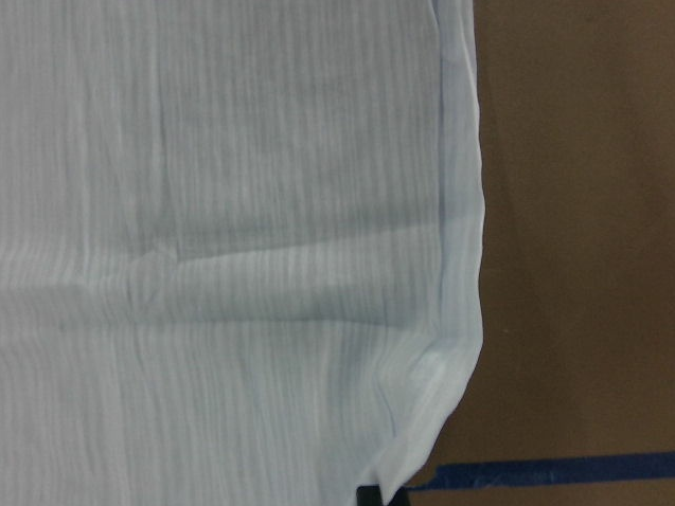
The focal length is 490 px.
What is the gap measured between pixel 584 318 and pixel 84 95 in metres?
0.226

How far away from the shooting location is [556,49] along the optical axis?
0.193 metres

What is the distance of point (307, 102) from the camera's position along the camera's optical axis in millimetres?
202

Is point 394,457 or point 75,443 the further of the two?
point 75,443

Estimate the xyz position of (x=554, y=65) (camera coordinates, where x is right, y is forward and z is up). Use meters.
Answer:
(0.086, 0.193, 0.074)

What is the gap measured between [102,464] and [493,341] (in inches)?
6.70

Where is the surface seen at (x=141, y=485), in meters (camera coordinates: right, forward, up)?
(-0.082, 0.205, -0.097)

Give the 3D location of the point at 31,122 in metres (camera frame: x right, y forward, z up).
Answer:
(-0.134, 0.214, 0.057)

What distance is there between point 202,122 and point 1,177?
0.094 metres

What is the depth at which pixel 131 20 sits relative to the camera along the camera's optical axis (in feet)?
0.693

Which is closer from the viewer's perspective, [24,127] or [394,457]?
[394,457]

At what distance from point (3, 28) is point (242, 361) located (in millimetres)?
183

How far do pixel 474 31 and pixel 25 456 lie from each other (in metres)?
0.259

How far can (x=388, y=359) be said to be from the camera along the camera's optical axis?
194mm

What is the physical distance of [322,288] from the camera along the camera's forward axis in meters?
0.198

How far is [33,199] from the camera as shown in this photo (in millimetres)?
213

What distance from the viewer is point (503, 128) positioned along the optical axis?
0.636 ft

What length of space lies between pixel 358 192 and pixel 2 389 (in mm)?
175

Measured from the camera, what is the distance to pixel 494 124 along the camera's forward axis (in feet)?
0.637

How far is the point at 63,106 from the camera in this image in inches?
8.39
